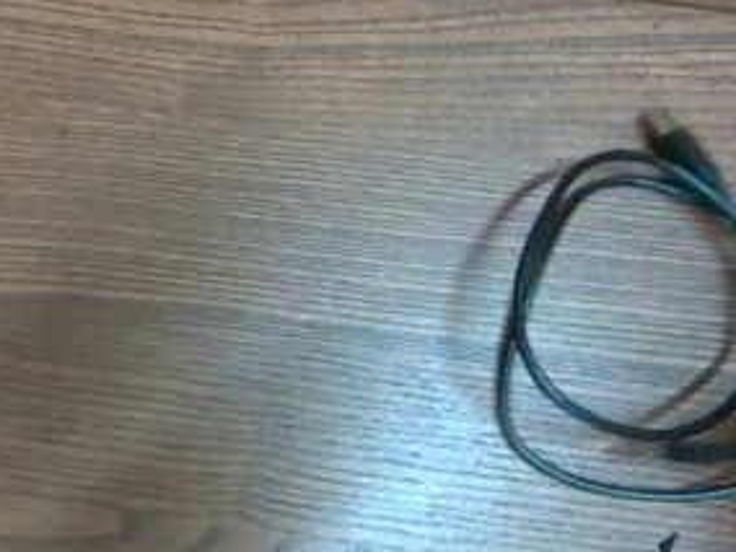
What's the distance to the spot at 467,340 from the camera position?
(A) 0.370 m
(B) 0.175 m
(A) 0.370 m
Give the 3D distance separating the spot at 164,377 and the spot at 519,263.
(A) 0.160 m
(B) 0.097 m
(A) 0.160 m
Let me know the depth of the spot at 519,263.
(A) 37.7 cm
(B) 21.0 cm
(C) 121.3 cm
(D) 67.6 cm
(A) 37.7 cm
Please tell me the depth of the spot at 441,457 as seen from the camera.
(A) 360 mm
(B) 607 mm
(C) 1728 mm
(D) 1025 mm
(A) 360 mm
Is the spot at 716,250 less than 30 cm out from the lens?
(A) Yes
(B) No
(B) No
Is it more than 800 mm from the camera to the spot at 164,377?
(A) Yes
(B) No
(B) No
